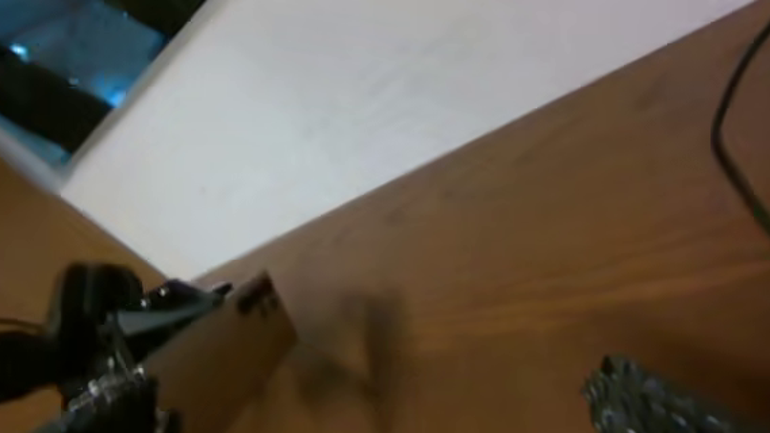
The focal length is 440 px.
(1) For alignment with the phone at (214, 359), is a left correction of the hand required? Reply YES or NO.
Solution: YES
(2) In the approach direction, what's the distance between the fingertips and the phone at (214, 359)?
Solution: 0.182 m
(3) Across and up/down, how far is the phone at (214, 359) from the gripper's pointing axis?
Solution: left 0.107 m and down 0.140 m
